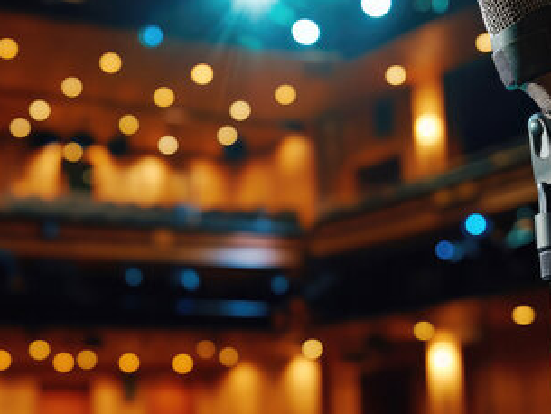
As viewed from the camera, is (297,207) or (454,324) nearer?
(454,324)

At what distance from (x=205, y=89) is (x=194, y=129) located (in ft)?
5.82

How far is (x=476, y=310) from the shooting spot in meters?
11.3

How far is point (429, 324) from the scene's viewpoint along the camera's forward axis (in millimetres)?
12408

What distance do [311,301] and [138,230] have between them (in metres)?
2.67

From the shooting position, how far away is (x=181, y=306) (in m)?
13.9

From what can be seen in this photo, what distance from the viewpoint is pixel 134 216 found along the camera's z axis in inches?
534

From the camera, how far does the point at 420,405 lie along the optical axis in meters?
14.5

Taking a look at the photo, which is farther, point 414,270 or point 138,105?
point 138,105

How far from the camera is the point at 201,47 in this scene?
42.3ft

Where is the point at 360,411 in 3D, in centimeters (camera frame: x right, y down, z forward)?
(131, 316, 1455)

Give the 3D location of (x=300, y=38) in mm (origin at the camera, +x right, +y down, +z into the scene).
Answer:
(102, -684, 3858)

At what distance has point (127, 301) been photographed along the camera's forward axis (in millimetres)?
13652

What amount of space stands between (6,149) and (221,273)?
4611mm

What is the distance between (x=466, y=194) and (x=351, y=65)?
10.4 ft

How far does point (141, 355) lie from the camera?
15050 mm

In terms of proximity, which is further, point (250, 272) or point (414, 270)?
point (250, 272)

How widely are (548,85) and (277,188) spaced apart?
15.2 m

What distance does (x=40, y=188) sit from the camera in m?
16.2

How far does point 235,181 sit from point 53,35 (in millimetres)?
5682

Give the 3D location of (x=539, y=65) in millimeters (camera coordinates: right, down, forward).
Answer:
(364, -194, 1315)
